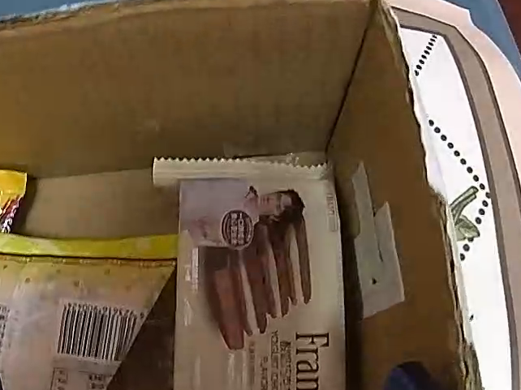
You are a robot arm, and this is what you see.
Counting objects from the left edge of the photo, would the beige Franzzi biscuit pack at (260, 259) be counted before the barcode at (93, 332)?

no

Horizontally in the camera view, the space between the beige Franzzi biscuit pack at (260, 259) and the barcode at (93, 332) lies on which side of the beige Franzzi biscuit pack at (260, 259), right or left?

left

